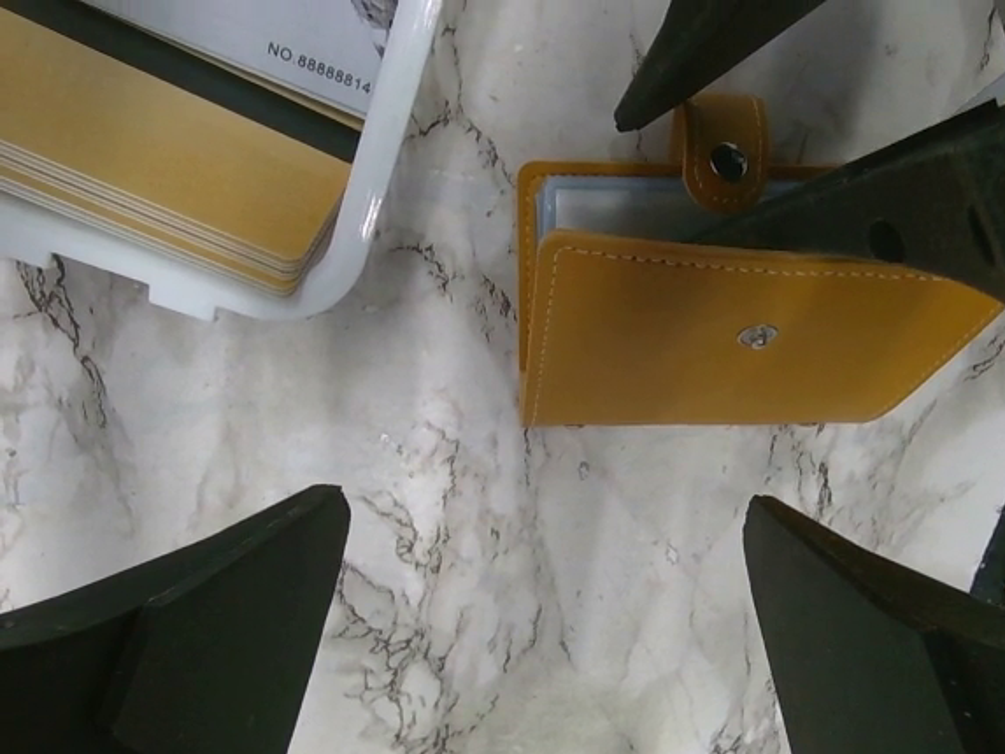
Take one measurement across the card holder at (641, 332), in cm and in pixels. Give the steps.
Physical span ≈ 8.5 cm
Opposite edges: (757, 100), (760, 423)
Span in pixels = √((760 − 757)² + (423 − 100)²) = 323 px
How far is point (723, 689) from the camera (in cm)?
25.3
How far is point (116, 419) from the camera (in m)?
0.20
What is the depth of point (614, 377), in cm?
17.5
